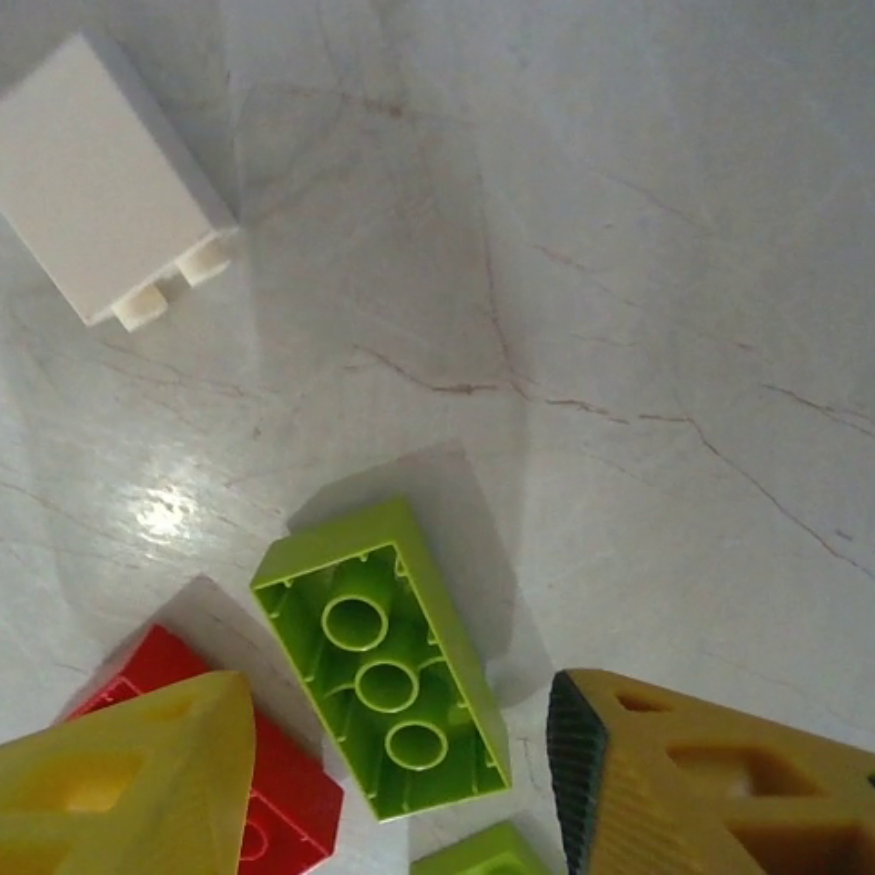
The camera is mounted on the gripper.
Input: Would a person carrying the white lego @ (x=77, y=154) over to the lime green lego @ (x=352, y=597) have to move it toward the right or the left side of the photo?
Output: right
Input: In the frame, are the jaws right or left of the red lego @ (x=296, y=802)?
Output: right
Input: In the image, should the red lego @ (x=296, y=802) move up or down to reach the lime green lego @ (x=352, y=597)?
Output: up
